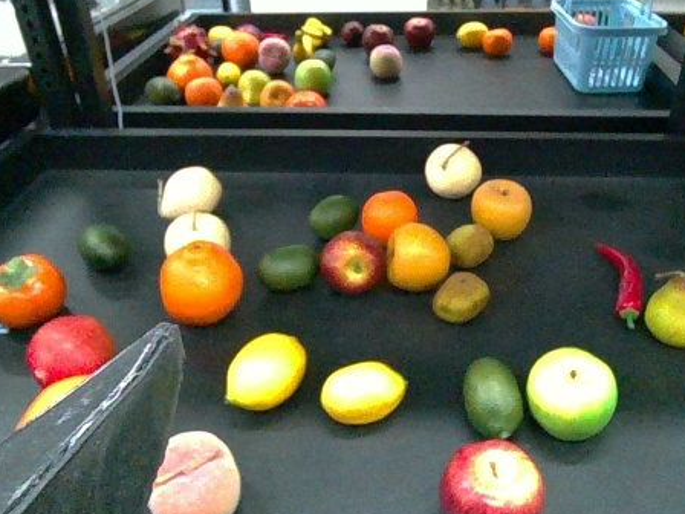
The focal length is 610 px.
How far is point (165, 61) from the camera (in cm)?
159.6
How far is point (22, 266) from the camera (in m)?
0.702
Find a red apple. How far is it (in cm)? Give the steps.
Location: (491, 487)
Edges: (441, 496), (543, 496)
Size in pixels = 543 - 441 = 102 px
True size ≈ 8.0 cm
Depth = focal length · true size / size in pixels = 610 · 8.0 / 102 = 47.8 cm
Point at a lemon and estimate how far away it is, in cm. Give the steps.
Location: (268, 369)
Edges: (262, 411), (269, 333)
Size in pixels = √((269 - 262)² + (411 - 333)²) = 78 px
True size ≈ 7.7 cm
Depth = focal length · true size / size in pixels = 610 · 7.7 / 78 = 60.2 cm
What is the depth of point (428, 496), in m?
0.533
